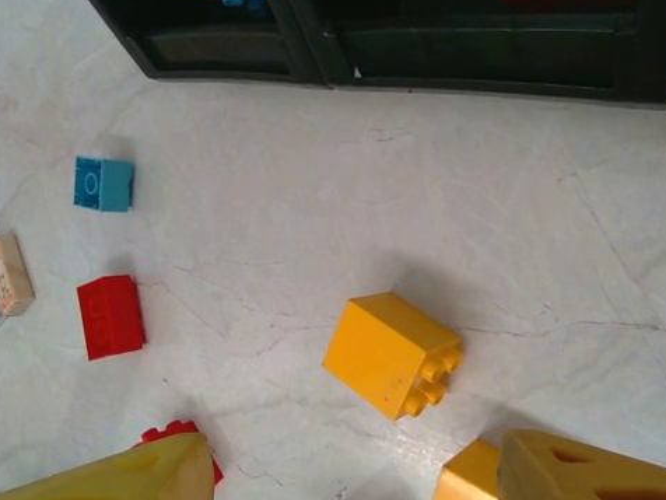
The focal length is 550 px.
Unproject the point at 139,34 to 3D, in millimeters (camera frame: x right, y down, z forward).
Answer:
(-93, -104, 266)

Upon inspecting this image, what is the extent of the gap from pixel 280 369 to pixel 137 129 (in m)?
0.18

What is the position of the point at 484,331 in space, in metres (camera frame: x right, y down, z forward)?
(0.060, 0.032, 0.214)

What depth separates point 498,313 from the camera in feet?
0.69

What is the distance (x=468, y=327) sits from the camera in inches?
8.59

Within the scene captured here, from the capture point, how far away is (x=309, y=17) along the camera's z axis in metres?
0.19

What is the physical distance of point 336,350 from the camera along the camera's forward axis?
0.22 meters

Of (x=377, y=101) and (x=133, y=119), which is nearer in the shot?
(x=377, y=101)

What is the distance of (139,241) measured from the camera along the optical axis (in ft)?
1.14

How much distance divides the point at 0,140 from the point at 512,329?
17.47 inches

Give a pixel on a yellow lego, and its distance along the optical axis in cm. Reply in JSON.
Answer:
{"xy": [393, 356], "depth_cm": 20.2}

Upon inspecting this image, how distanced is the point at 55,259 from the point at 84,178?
0.10m

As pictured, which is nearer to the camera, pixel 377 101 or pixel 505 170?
pixel 505 170

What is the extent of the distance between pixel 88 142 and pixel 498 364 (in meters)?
0.31

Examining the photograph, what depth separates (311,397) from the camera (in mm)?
268

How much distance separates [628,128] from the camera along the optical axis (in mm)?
182

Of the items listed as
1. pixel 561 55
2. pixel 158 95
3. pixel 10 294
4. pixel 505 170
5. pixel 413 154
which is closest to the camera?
pixel 561 55

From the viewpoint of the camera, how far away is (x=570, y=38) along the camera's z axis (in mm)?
151
